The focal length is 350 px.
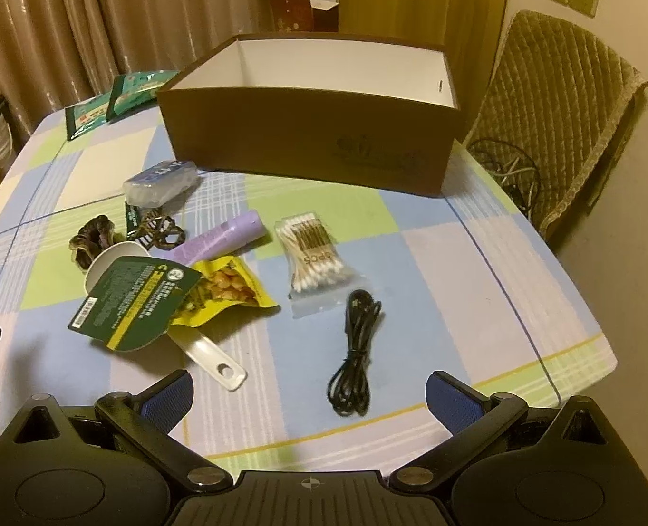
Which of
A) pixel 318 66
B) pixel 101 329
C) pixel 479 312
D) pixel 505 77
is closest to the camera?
pixel 101 329

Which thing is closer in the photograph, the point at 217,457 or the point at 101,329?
the point at 217,457

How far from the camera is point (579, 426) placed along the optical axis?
67mm

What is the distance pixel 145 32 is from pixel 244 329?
159.5 cm

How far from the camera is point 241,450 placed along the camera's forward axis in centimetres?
23.1

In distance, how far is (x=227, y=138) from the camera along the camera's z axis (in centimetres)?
39.7

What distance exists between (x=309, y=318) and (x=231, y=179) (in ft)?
0.746

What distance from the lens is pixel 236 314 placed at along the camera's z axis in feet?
0.998

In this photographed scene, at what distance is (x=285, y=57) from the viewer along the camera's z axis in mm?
528

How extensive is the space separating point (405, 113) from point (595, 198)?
2.062 feet

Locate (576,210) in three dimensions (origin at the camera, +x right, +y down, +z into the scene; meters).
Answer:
(0.621, -0.140, 0.710)

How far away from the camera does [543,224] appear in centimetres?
73.0

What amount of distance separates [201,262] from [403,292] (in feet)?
0.618

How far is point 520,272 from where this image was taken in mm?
329

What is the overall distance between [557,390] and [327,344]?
0.210 meters

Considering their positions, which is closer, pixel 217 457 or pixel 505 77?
pixel 217 457

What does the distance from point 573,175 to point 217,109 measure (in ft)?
2.358

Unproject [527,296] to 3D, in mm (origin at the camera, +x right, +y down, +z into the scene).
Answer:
(201, 30, 311)

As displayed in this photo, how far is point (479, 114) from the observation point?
0.914 metres

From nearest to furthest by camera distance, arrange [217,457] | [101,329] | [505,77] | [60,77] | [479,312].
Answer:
[217,457]
[101,329]
[479,312]
[505,77]
[60,77]

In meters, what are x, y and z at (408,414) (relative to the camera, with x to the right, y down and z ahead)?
(0.065, 0.113, 0.246)

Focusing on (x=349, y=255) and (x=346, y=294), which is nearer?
(x=346, y=294)

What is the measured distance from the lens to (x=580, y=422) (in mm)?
68
